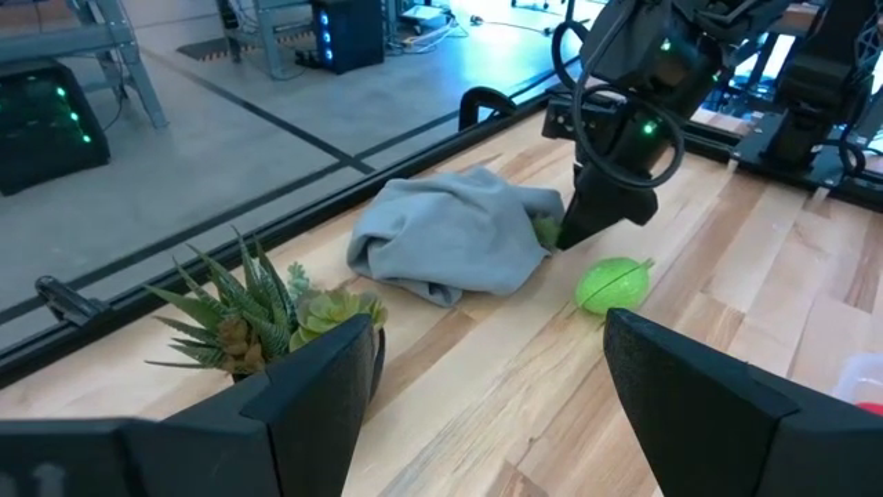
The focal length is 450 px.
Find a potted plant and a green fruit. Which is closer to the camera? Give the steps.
Potted plant: pixel (265, 316), depth ≈ 27.9 cm
Green fruit: pixel (614, 283), depth ≈ 38.9 cm
Comparison: 27.9 < 38.9
Closer to the camera: potted plant
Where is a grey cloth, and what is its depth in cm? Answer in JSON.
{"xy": [443, 242], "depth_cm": 41.2}
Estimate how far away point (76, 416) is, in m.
0.33
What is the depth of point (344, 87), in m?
3.23
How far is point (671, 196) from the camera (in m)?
0.57
